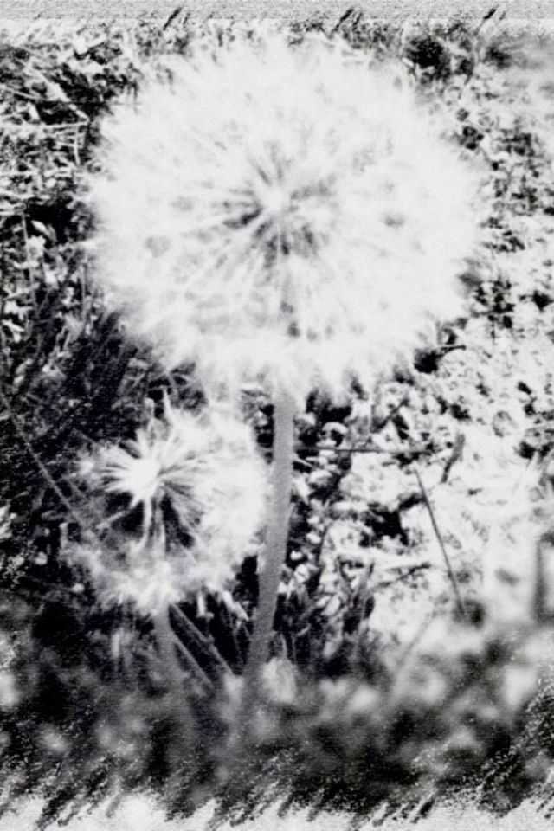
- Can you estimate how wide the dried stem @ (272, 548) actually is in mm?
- 3 mm wide.
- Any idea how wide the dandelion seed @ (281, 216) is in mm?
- Maybe 61 mm.
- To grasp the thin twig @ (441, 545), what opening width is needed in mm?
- It's about 1 mm across.
